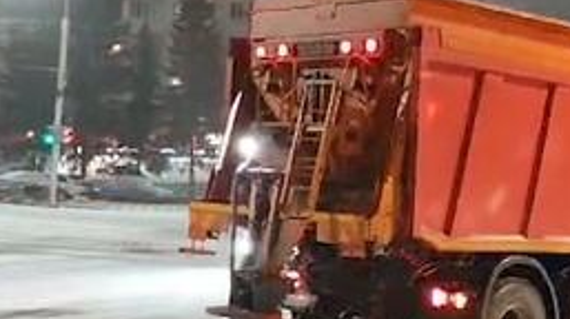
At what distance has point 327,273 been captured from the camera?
35.8 feet

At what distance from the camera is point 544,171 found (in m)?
10.8

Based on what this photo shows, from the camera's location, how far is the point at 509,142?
10.4 meters

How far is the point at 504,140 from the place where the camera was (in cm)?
1037

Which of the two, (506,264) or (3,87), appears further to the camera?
(3,87)

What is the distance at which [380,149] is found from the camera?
10.0m

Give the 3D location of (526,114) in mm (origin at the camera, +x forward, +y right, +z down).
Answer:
(10536, 1880, -355)

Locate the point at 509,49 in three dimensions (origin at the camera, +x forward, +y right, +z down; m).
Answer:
(10.55, 1.75, -0.86)

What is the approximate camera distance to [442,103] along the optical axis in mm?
9866

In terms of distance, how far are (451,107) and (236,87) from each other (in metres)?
2.25

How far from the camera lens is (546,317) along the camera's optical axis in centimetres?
1099

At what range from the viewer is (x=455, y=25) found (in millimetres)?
10166

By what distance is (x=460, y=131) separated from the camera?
10038 millimetres

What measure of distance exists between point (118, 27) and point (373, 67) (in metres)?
63.5

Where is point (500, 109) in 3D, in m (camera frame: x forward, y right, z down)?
(10.30, 1.64, -0.38)

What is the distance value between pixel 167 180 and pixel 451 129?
5674 cm

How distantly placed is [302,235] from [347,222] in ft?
1.50

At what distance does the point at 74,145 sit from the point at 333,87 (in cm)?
6013

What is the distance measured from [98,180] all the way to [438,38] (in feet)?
172

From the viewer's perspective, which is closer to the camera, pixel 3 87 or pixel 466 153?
pixel 466 153
